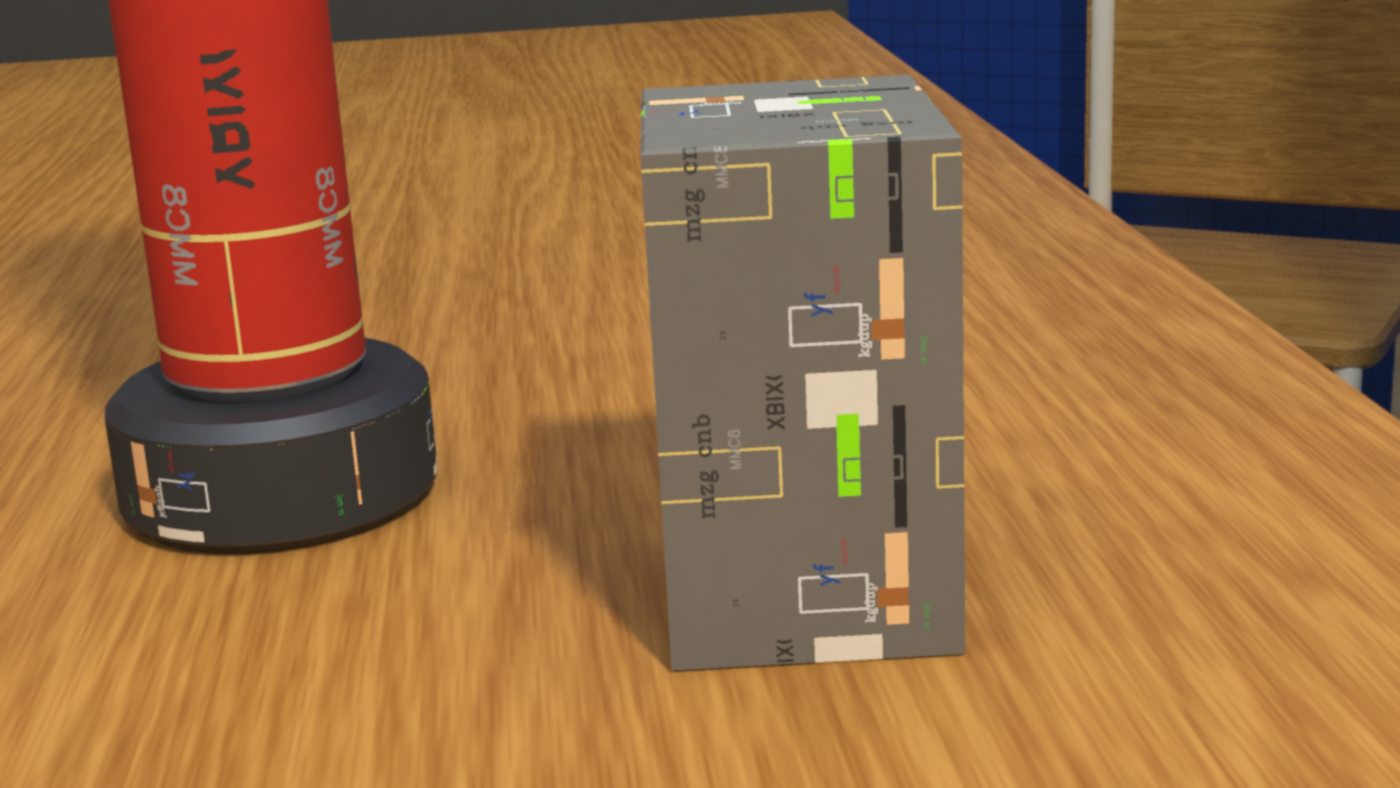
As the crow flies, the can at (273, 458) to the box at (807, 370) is 15.4 cm.
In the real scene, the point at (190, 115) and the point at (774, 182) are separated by 16.4 cm, point to point.
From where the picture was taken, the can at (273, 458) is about 47.5 cm away.
